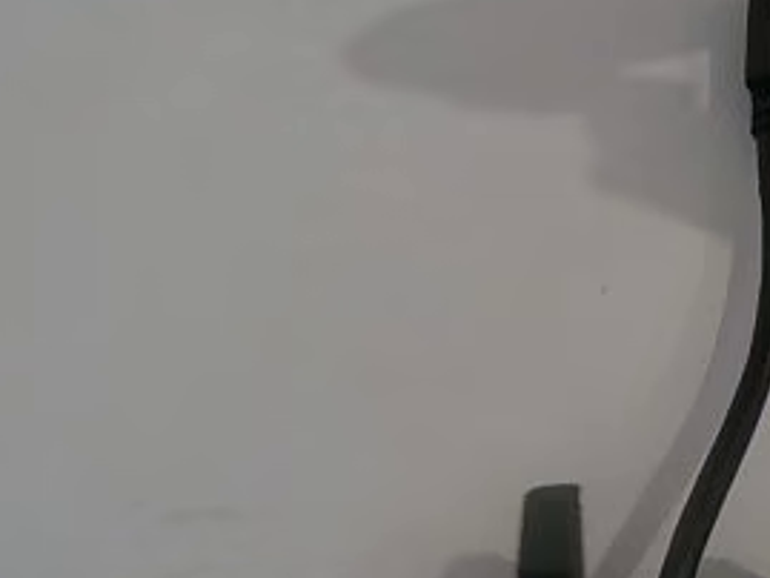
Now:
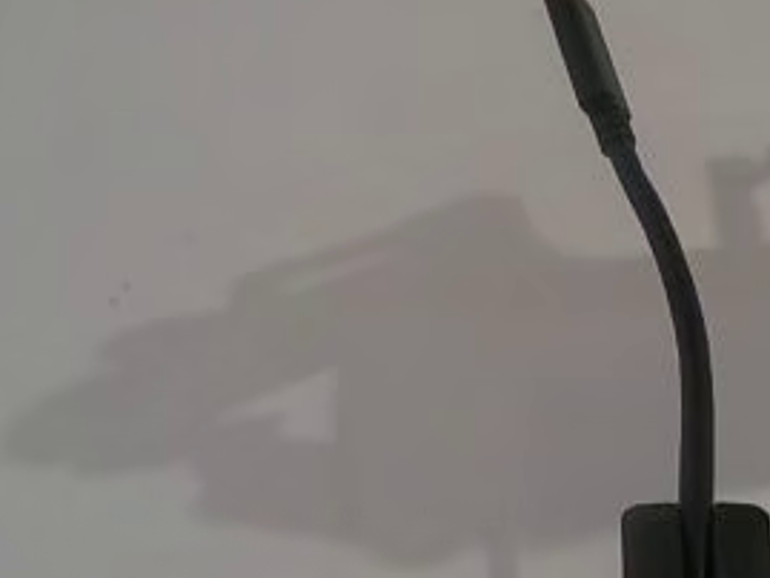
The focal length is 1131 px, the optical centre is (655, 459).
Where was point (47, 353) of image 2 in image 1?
out of view
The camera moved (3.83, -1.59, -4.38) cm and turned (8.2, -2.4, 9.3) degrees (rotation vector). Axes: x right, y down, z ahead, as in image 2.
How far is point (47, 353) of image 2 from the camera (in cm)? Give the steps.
Same point in image 1: out of view, so can't triangulate
Depth by eye ≈ 29.2 cm
